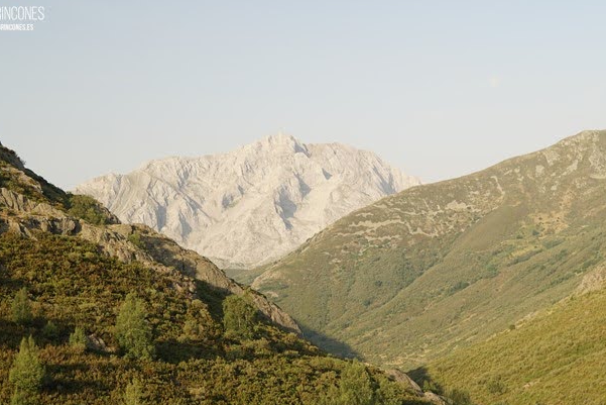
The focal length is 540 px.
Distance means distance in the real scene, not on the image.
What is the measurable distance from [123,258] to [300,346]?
20.6 metres

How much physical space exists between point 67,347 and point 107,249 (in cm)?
2048

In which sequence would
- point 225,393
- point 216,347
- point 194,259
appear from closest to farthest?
point 225,393 → point 216,347 → point 194,259

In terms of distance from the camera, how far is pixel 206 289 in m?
62.1

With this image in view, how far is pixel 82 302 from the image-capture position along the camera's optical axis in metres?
45.0

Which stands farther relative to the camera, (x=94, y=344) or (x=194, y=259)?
(x=194, y=259)

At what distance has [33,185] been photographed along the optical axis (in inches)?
2843

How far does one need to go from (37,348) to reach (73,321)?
5.70 m

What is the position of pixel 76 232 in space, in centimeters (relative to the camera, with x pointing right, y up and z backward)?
(-2356, -324, -5835)

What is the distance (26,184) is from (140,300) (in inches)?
1450

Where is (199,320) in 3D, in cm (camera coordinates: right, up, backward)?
(-941, -1083, -4980)

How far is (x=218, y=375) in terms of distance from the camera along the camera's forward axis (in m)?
40.9

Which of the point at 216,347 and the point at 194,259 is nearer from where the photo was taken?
the point at 216,347

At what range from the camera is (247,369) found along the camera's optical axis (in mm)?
42797

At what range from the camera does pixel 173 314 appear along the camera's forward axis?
49.5 m

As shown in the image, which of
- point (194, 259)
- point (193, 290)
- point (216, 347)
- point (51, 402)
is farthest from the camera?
point (194, 259)

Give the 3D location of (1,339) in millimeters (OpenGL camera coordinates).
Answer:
(-19610, -9018, -36610)

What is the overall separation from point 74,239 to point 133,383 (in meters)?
24.6

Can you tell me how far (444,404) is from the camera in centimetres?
5222

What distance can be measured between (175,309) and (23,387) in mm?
18970

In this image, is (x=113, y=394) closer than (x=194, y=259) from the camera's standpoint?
Yes

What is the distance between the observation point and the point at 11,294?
42336 mm

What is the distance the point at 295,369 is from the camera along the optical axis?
45496mm
